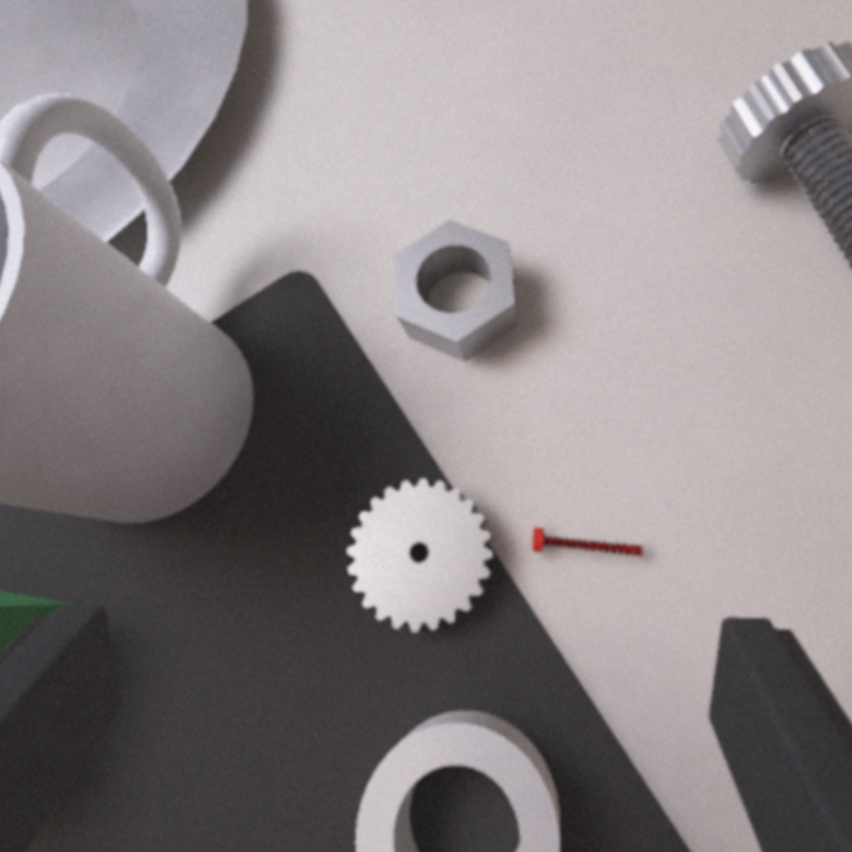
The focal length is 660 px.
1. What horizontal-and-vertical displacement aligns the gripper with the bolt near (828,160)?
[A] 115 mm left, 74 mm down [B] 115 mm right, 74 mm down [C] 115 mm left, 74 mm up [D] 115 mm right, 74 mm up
D
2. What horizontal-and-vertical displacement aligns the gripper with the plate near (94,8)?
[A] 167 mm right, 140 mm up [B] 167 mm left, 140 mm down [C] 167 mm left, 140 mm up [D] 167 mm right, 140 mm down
C
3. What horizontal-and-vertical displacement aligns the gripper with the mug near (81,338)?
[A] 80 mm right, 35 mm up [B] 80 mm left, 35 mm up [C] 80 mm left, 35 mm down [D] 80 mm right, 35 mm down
B
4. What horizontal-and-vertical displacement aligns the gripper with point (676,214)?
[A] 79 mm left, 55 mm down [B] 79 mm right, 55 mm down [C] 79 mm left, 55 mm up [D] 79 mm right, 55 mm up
D
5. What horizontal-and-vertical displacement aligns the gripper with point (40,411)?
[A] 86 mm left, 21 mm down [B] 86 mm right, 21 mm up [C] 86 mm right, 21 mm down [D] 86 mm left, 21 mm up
D
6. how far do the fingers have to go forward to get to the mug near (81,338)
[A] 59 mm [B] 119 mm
A
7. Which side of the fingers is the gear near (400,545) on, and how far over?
15 mm left
